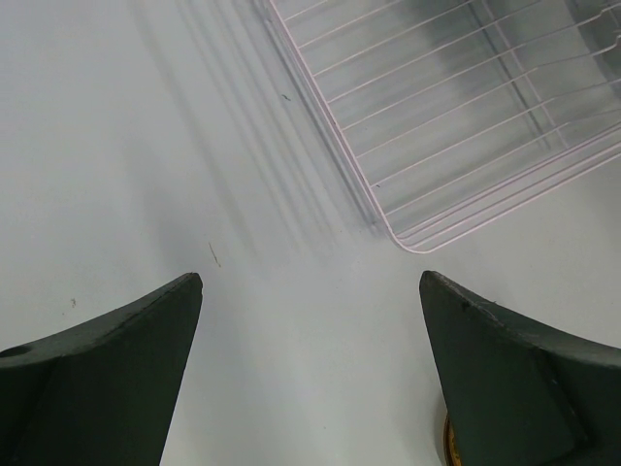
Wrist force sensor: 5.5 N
What distance is the rack at pixel (456, 127) from the camera at?
37.6 centimeters
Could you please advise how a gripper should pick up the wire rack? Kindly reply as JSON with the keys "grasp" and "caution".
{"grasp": "Close the fingers around the outer rim, keeping them clear of the thin inner wires.", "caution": "Lift slowly and keep it level, since it may tilt when held from one side."}
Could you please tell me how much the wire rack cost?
Can't tell from the photo.
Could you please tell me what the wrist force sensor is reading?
The wrist force sensor reads 5.5 N.
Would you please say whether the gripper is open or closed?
It is open.
